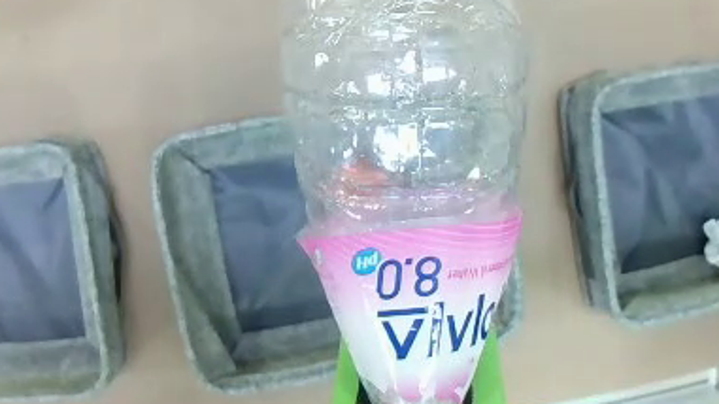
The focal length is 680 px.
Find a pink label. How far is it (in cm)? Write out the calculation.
Position in the image: (416, 291)
Edges: (410, 228), (427, 397)
Span in pixels = √((427 - 410)² + (397 - 228)²) = 170 px
Physical span ≈ 3.0 cm
Depth = focal length · physical span / span in pixels = 680 · 3.0 / 170 = 12.0 cm
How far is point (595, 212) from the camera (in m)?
0.579
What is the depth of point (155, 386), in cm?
62.5
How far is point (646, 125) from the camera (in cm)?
63.3
